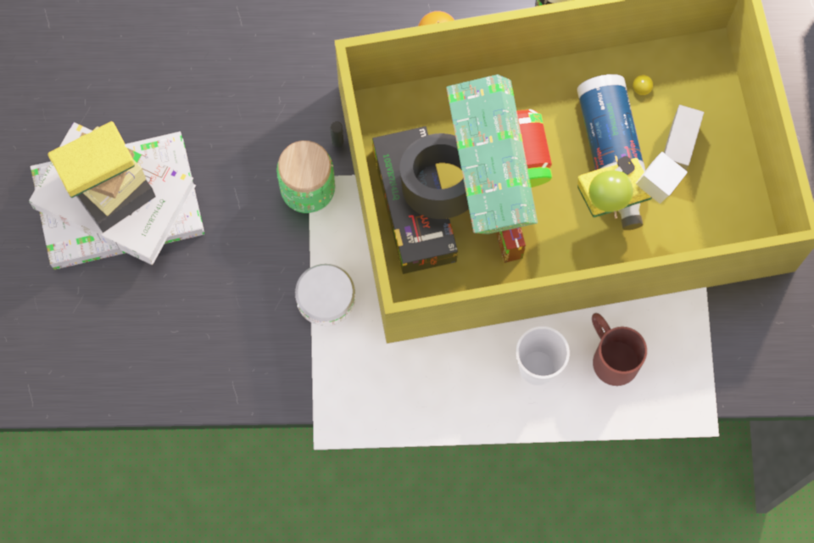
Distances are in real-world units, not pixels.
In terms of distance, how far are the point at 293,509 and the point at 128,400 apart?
915mm

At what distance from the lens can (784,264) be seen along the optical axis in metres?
2.49

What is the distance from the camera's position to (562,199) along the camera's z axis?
2.57m

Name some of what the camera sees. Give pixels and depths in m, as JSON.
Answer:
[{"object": "cylinder", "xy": [337, 134], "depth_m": 2.543}]

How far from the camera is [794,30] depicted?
2.65m

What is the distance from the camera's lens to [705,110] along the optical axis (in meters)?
2.61

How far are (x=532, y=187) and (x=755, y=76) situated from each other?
0.36 meters

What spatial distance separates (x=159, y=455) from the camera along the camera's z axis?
3373mm

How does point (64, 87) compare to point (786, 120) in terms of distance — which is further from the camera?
point (64, 87)

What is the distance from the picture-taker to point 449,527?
131.38 inches

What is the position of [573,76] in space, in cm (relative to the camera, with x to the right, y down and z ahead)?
(24.8, -29.0, 262.3)

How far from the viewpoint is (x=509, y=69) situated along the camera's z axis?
2.63 meters

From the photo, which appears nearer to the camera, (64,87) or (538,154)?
(538,154)

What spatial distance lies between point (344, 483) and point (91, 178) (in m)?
1.17

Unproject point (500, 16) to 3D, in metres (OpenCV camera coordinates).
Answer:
(0.131, -0.357, 2.468)

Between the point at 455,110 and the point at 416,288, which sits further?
the point at 416,288

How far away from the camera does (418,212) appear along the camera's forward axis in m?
2.48

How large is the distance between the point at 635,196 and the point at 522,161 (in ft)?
0.58
